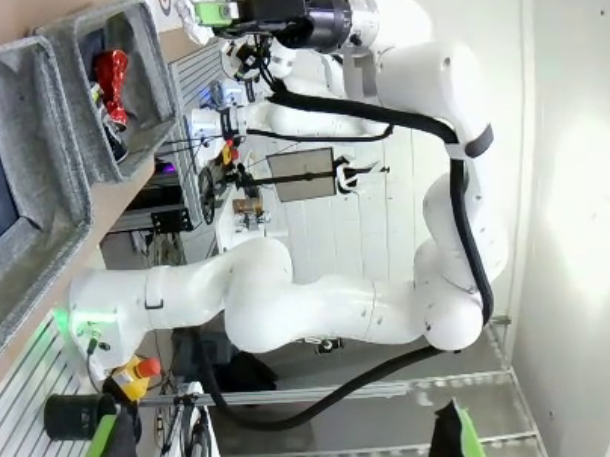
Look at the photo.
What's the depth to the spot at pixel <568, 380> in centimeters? 328 centimeters.
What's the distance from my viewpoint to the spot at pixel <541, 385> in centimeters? 369 centimeters.
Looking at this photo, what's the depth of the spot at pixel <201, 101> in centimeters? 225 centimeters.
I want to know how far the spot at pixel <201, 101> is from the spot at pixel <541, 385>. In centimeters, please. 311 centimeters.
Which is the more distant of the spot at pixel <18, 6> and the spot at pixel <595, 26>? The spot at pixel <595, 26>.
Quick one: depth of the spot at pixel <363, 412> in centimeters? 379 centimeters.
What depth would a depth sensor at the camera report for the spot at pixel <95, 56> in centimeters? 77 centimeters.
